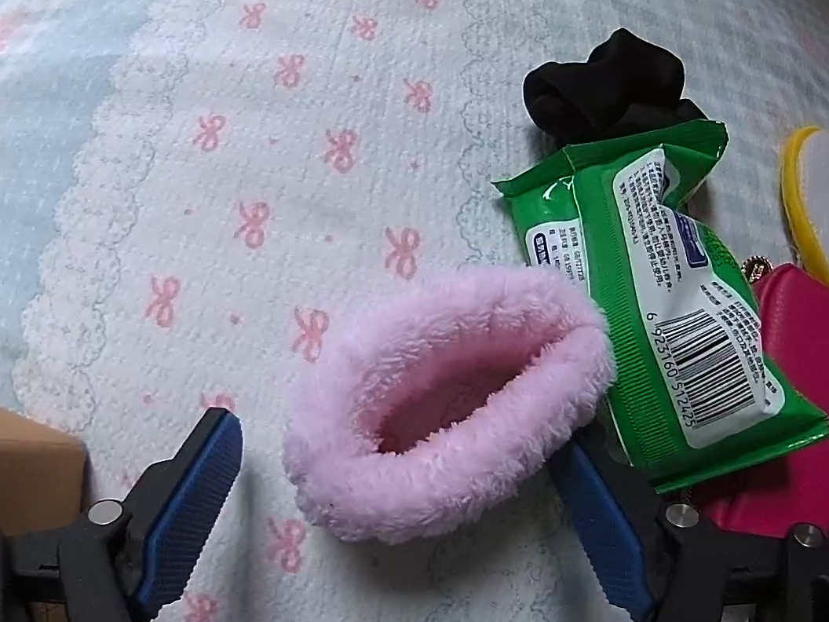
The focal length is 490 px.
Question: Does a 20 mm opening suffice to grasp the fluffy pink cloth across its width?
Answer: no

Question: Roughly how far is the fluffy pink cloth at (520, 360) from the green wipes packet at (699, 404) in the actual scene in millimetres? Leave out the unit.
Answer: 43

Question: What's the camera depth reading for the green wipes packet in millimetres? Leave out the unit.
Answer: 90

